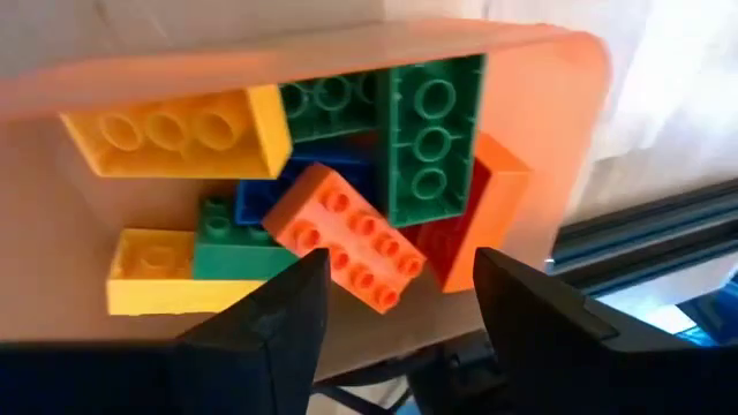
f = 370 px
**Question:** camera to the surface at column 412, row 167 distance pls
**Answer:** 135 millimeters

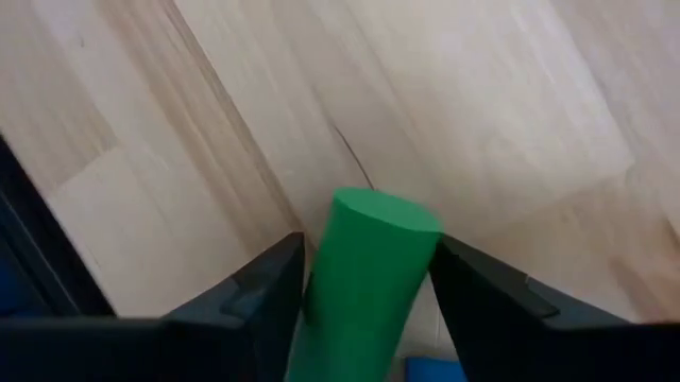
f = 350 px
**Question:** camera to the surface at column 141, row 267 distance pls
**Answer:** 128 millimeters

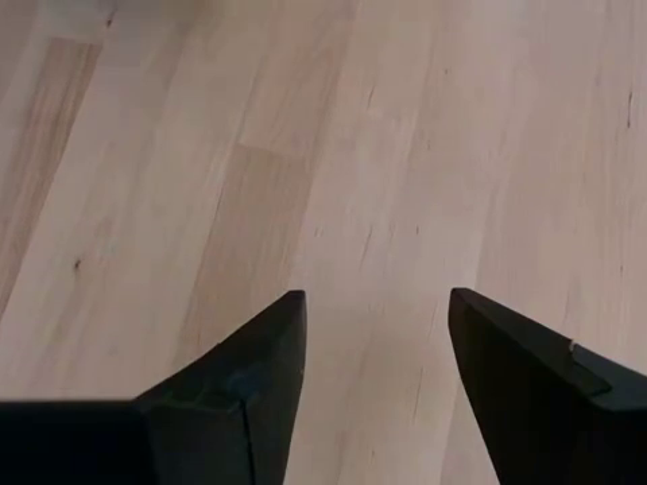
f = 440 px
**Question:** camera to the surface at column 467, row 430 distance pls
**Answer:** 209 millimeters

